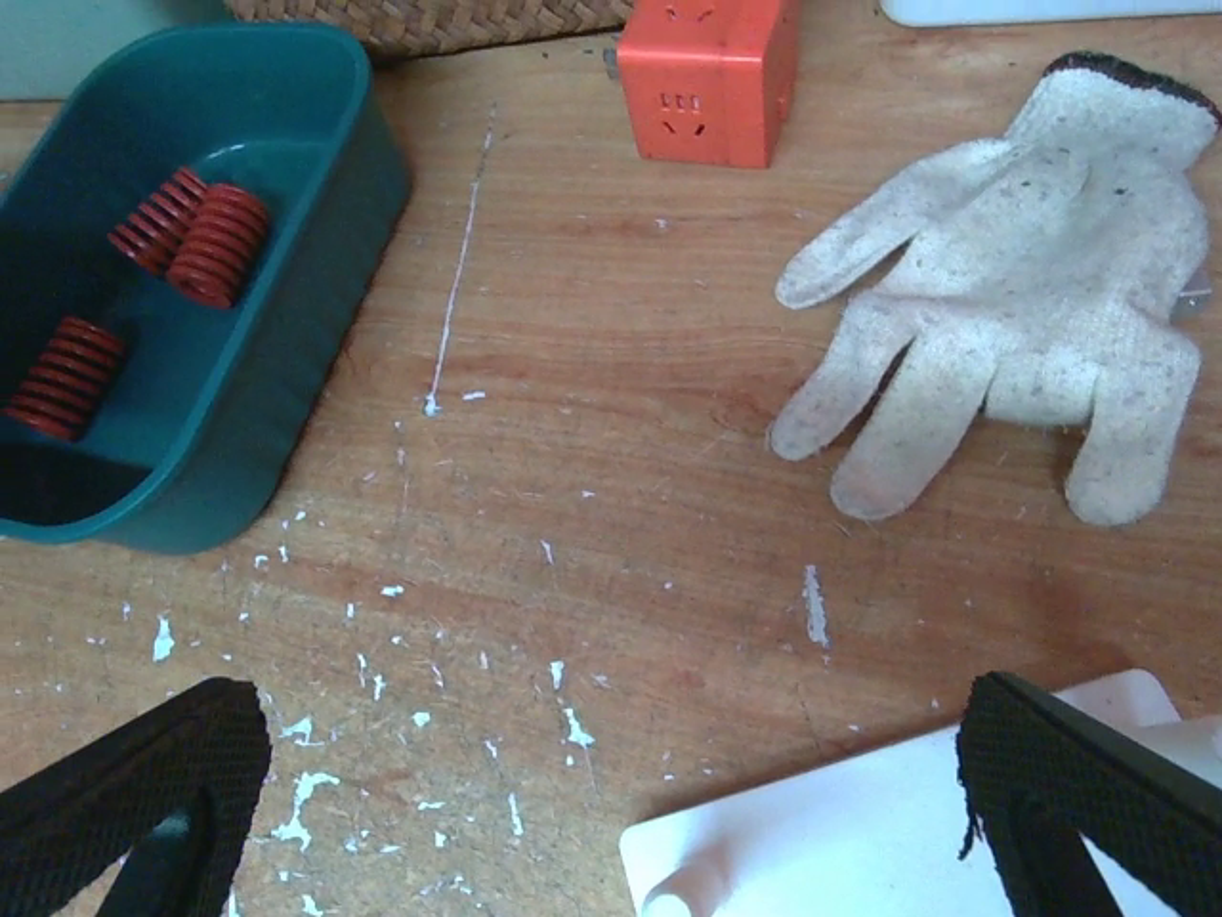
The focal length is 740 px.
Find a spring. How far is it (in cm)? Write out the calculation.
Pixel: (58, 400)
Endpoints: (38, 431), (96, 325)
Apparent span = sqrt((96 - 38)^2 + (431 - 325)^2) = 121 px
Real span: about 5.3 cm
Depth = focal length * real span / apparent span = 740 * 5.3 / 121 = 32.4 cm
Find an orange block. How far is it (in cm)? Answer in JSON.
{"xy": [707, 65], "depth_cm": 27.9}
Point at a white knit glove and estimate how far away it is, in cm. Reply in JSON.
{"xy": [1054, 234], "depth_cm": 26.1}
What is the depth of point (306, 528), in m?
0.30
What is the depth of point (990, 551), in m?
0.24
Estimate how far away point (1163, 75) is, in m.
0.28
